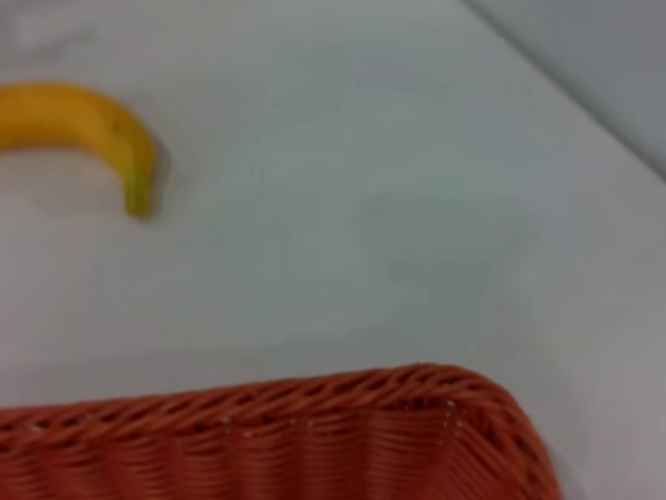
Query: Is point (548, 223) less than 300 mm from the camera?
(1) Yes
(2) No
Result: (2) No
Query: Please tell me whether point (333, 275) or point (241, 132) is farther from the camera.
(1) point (333, 275)
(2) point (241, 132)
Result: (2) point (241, 132)
Query: Let me check the distance from point (211, 179) to point (241, 132).
(1) 40 mm
(2) 71 mm
(3) 221 mm
(4) 126 mm
Result: (1) 40 mm
Query: Distance from point (548, 223) to point (476, 254)?
(1) 48 mm
(2) 510 mm
(3) 106 mm
(4) 233 mm
Result: (1) 48 mm
Query: What distance separates point (211, 179) from the camera?
(1) 422 mm
(2) 233 mm
Result: (1) 422 mm
Query: How far from the camera would you say point (316, 70) is?
(1) 780 mm
(2) 288 mm
(3) 474 mm
(4) 175 mm
Result: (3) 474 mm
Query: What distance is there between point (333, 275) and point (541, 194)?
(1) 64 mm
(2) 135 mm
Result: (2) 135 mm
Query: In this picture, how far from the camera is point (541, 194)?
(1) 413 mm
(2) 282 mm
(3) 193 mm
(4) 604 mm
Result: (1) 413 mm
